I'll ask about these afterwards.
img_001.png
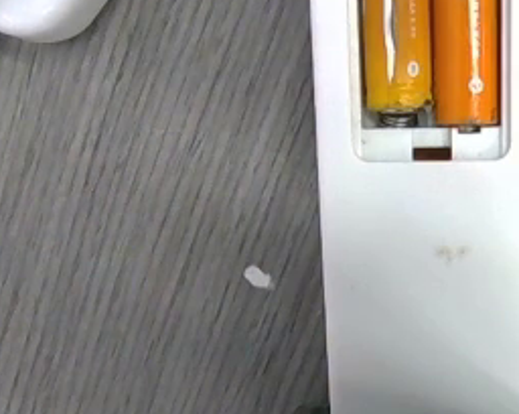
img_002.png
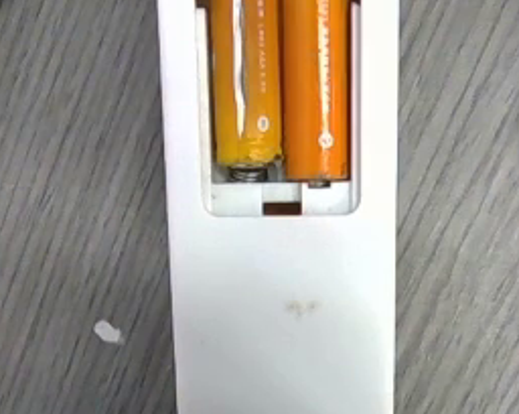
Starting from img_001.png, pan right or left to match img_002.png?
Right.
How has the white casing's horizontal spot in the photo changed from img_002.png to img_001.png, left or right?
Right.
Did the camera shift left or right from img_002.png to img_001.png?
Left.
